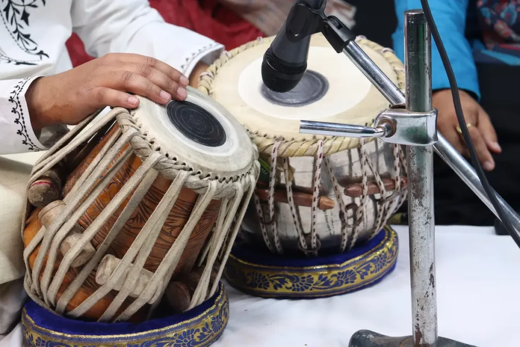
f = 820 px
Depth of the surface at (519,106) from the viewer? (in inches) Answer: 51.9 in
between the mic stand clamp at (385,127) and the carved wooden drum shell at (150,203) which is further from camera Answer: the carved wooden drum shell
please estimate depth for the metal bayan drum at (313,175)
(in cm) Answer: 104.6 cm
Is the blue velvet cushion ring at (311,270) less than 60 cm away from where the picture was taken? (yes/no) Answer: no
